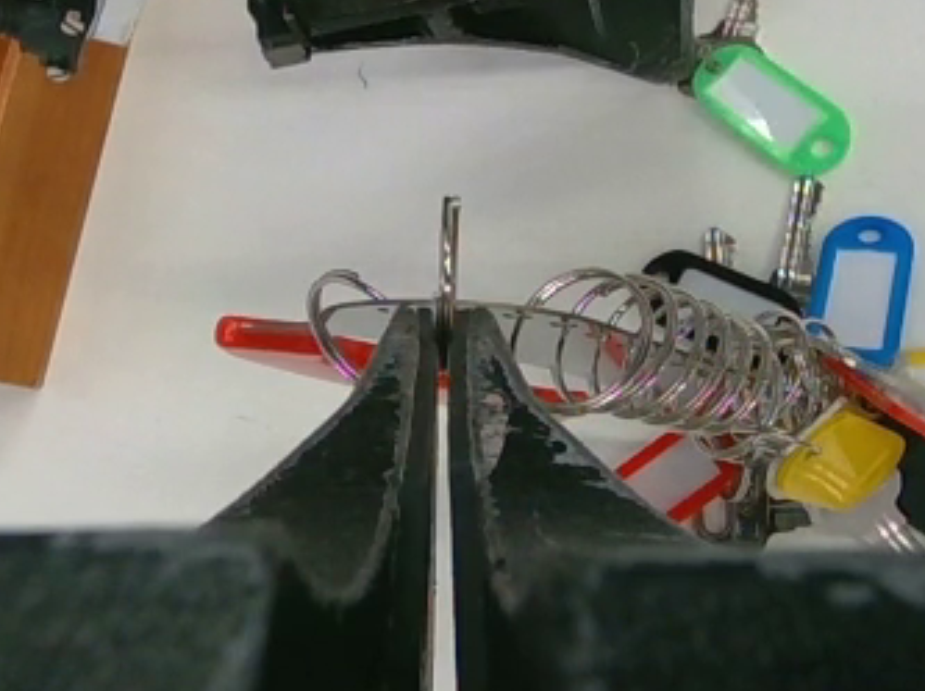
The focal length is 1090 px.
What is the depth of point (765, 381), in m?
0.20
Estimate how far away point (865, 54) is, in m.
0.29
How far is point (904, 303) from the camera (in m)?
0.26
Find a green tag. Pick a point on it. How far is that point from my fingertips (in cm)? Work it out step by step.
Where the fingertips would meet: pixel (443, 329), depth ≈ 14.9 cm
Green tag: pixel (787, 120), depth ≈ 29.2 cm
Forward = object depth - fingertip depth = 29.2 - 14.9 = 14.3 cm
Right of the fingertips ≈ 9.0 cm
Down from the fingertips ≈ -3.8 cm
Distance = √(forward² + right² + down²) = √(14.3² + 9.0² + (-3.8)²) = 17.3 cm
